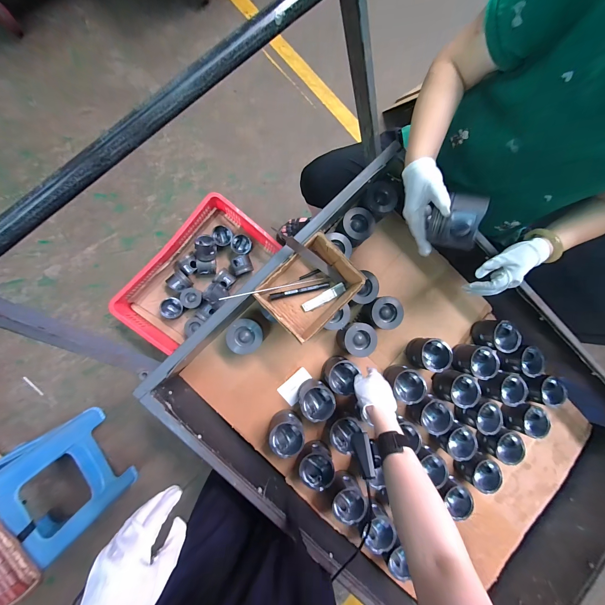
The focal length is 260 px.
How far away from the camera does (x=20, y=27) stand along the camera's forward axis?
3.502 ft

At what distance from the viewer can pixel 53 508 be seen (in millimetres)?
1056

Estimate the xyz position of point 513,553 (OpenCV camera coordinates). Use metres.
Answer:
(0.588, 0.699, 0.733)

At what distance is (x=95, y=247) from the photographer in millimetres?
1137

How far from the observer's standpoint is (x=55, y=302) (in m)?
1.113

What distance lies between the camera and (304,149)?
125.2cm

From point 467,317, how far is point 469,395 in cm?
22.4

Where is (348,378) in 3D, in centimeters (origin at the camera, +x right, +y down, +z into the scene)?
(12.0, 19.5, 67.3)

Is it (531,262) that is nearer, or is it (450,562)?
(450,562)

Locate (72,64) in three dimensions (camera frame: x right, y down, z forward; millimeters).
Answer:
(-1000, -1036, 1146)

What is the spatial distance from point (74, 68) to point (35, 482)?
1702mm

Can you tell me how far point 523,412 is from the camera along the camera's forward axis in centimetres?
68.8

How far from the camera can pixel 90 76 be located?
1.140 metres

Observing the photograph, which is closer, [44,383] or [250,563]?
[250,563]

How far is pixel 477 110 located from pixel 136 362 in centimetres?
85.9

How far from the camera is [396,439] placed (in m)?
0.446

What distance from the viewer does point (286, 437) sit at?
0.662 metres

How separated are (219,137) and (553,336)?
1.409m

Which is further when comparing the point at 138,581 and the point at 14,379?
the point at 14,379

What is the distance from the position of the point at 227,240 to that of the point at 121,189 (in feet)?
1.705

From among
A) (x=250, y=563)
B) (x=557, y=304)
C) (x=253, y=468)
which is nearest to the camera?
(x=250, y=563)

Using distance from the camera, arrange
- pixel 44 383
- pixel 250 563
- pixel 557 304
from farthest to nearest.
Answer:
pixel 44 383 → pixel 557 304 → pixel 250 563

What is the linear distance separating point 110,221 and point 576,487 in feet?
6.201
